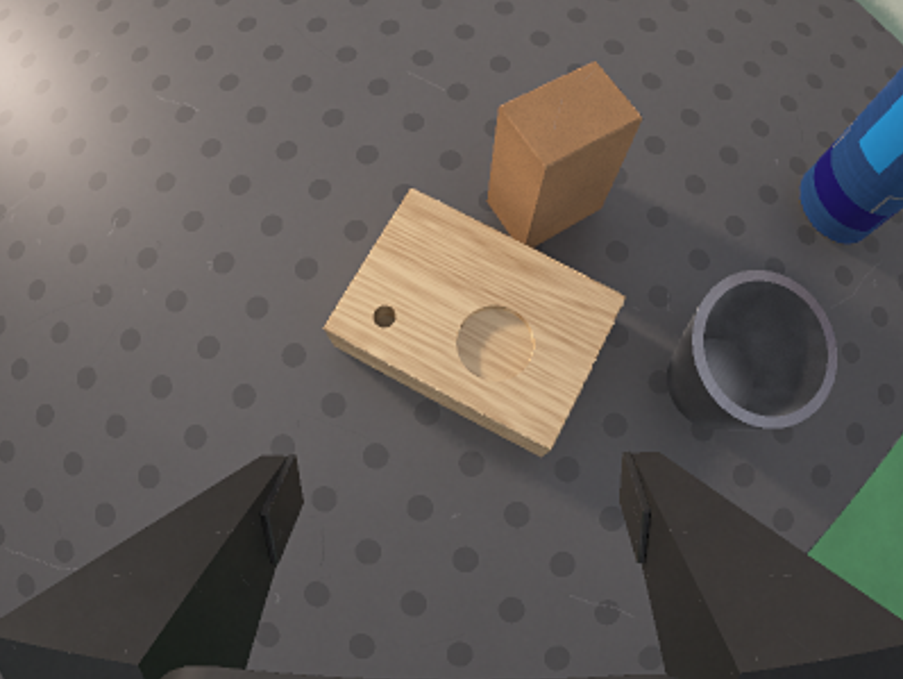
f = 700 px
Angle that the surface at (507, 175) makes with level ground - 90 deg
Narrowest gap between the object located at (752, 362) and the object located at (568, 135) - 7.4 centimetres
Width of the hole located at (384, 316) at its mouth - 1.1 centimetres
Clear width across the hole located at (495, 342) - 3.5 centimetres
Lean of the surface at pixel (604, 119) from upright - 89 deg
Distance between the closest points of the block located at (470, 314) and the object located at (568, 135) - 0.8 centimetres
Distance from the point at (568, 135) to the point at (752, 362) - 15.8 centimetres
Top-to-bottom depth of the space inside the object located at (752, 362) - 6.4 centimetres
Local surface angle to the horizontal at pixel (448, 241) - 0 deg
